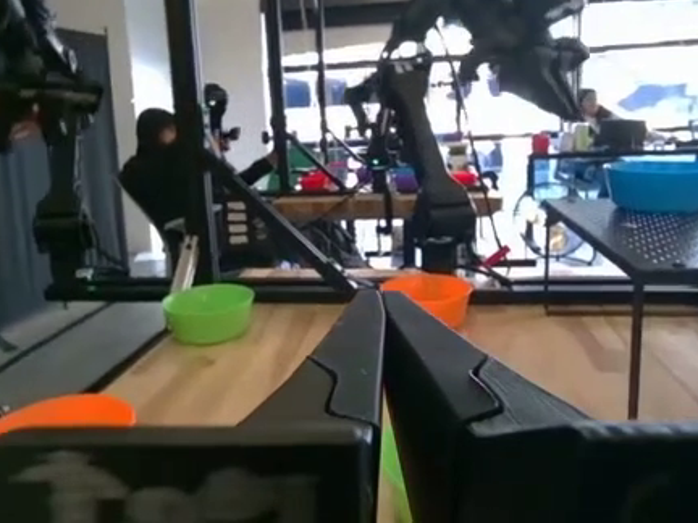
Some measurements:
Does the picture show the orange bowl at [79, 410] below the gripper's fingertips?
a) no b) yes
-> b) yes
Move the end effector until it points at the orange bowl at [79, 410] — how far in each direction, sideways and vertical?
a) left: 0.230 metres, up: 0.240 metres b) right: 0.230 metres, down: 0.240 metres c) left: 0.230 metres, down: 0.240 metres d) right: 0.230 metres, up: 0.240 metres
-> c) left: 0.230 metres, down: 0.240 metres
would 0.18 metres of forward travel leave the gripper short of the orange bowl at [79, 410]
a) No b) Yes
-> b) Yes
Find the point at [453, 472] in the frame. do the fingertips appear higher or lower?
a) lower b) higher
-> b) higher
